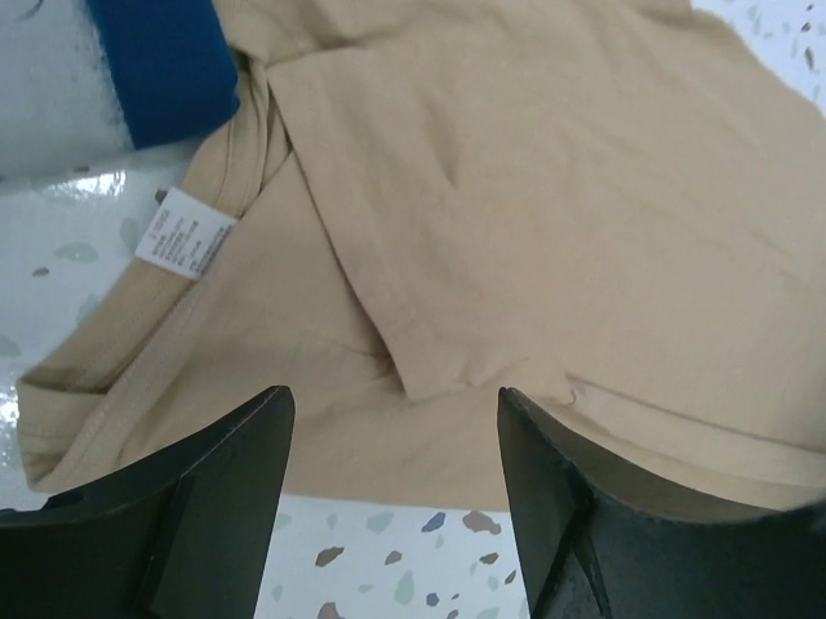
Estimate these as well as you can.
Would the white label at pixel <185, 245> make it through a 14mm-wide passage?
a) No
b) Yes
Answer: a)
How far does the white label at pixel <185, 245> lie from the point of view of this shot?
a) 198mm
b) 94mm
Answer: a)
